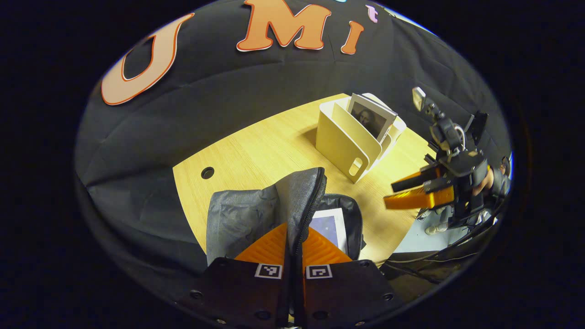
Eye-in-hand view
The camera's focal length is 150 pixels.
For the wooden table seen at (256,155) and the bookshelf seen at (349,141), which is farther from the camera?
wooden table
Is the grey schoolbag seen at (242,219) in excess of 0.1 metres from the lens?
Yes
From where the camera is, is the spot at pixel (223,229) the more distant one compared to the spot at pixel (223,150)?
No
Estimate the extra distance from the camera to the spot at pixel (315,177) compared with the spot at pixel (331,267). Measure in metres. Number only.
0.08
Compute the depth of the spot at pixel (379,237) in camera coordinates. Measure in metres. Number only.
0.33
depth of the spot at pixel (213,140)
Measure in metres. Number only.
0.56
